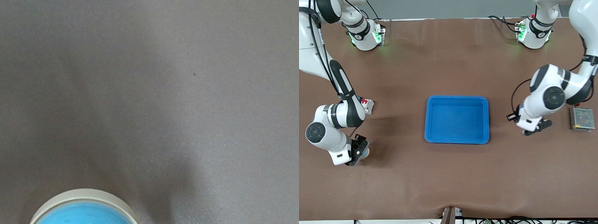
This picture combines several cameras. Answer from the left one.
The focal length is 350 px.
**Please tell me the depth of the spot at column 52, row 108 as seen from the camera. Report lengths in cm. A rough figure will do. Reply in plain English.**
About 17 centimetres.

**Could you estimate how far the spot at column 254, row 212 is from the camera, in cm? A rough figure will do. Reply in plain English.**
Somewhere near 18 centimetres.

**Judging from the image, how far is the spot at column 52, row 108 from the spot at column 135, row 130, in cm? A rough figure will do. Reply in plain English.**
Roughly 4 centimetres.

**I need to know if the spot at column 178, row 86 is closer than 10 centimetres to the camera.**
No.

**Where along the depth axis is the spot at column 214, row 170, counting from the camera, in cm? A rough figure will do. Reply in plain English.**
18 centimetres from the camera.

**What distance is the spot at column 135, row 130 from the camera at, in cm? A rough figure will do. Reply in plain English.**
Somewhere near 18 centimetres.

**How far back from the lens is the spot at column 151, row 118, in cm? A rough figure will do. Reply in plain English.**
Somewhere near 18 centimetres.

